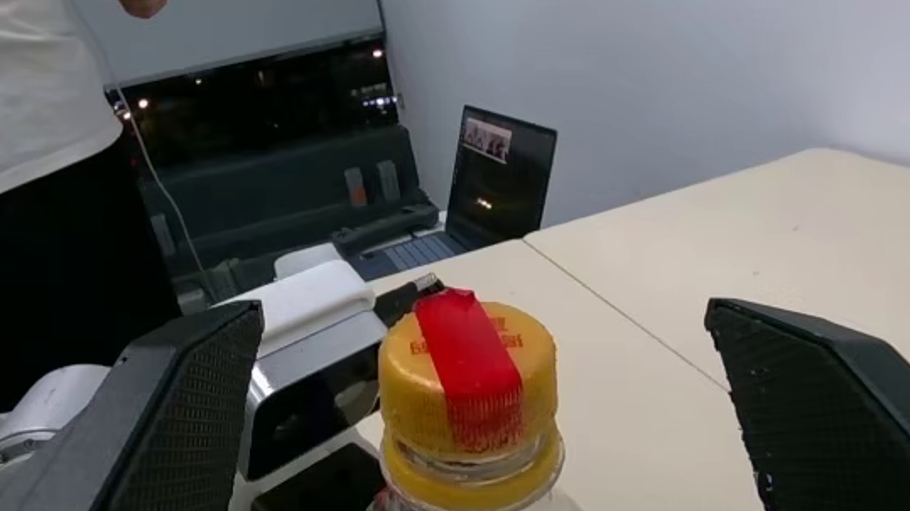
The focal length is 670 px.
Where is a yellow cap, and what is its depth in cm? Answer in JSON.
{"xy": [482, 417], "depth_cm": 9.0}
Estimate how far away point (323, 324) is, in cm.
15.7
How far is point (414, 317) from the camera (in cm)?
10.7
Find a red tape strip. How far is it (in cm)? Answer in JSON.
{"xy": [478, 371], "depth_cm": 9.2}
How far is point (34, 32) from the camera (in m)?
0.808
